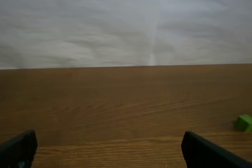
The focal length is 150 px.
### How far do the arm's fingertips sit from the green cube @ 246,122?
Close to 393 millimeters.

